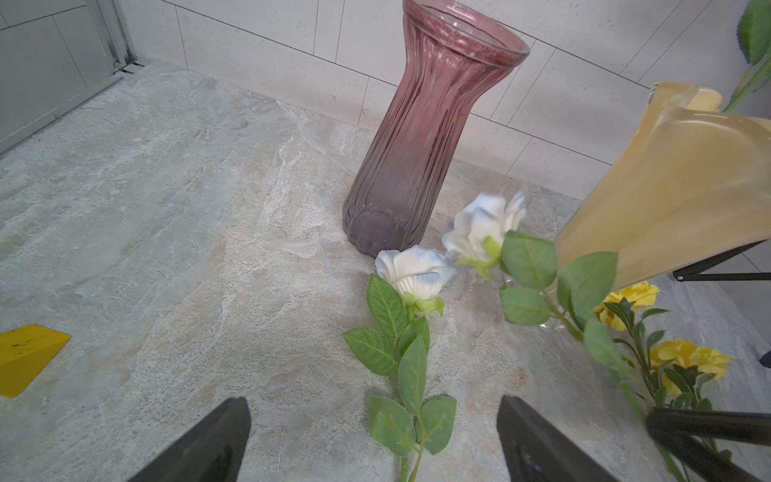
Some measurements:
(1) Give the position of the yellow flower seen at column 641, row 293 in the camera frame (x right, y down, z forward), in m.
Solution: (0.340, 0.052, 0.345)
(2) Using a camera-centered coordinate system with x right, y down, z forward, where is the white fabric rose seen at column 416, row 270, in m?
Solution: (0.039, 0.018, 0.261)
